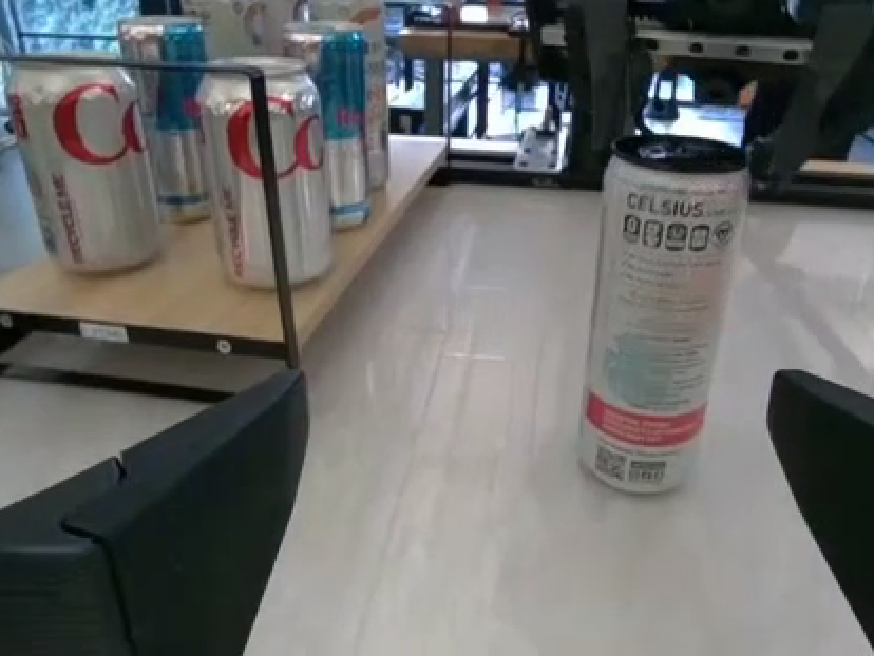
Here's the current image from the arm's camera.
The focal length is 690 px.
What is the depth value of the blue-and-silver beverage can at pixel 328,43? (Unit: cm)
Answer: About 43.0 centimeters
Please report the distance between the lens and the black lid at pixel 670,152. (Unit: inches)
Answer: About 10.3 inches
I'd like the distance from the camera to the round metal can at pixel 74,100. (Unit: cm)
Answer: About 35.7 centimeters
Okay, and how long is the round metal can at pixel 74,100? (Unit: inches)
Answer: About 4.5 inches
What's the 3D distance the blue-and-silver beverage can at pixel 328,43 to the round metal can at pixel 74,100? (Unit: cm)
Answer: About 14.9 centimeters
